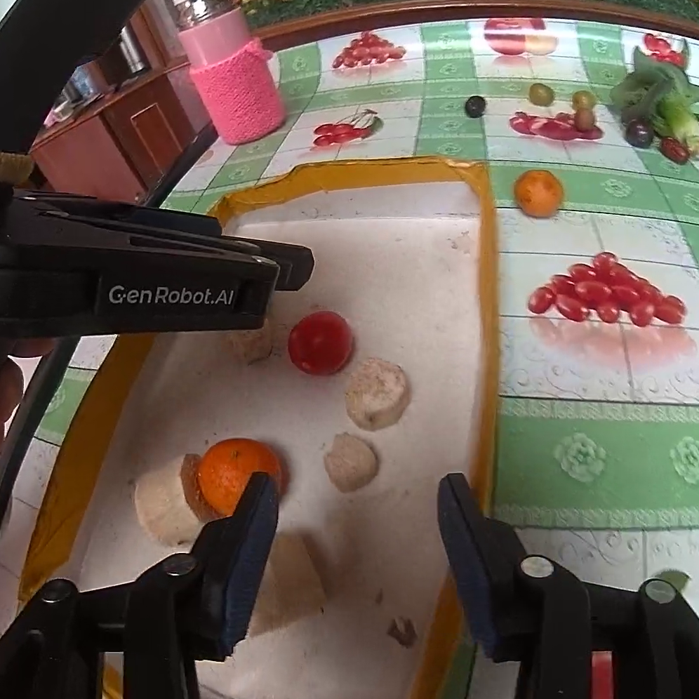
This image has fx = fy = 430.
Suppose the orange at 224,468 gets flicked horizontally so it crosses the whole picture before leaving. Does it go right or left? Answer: right
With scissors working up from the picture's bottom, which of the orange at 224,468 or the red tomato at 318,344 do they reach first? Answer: the orange
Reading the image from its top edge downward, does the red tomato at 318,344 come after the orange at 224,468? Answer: no
